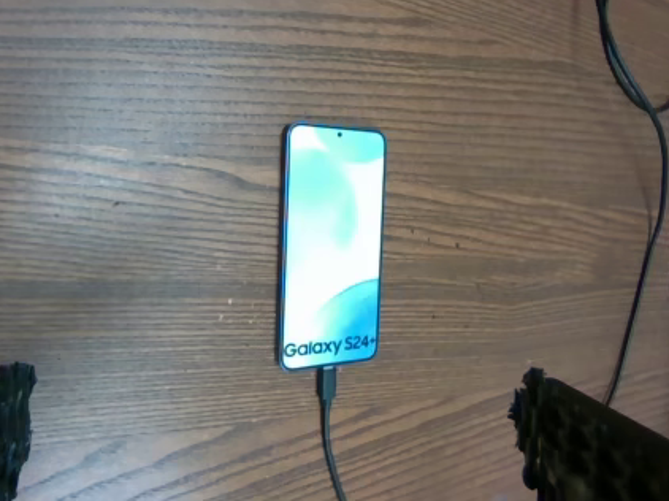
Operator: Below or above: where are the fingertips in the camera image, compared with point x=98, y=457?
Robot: Above.
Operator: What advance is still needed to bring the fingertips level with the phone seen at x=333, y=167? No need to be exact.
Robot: 10 in.
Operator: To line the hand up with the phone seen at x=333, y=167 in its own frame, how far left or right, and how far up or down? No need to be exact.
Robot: Right 1 in / down 2 in.
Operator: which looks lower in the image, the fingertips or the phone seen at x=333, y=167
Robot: The fingertips.
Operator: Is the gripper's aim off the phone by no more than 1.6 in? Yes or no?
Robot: No.
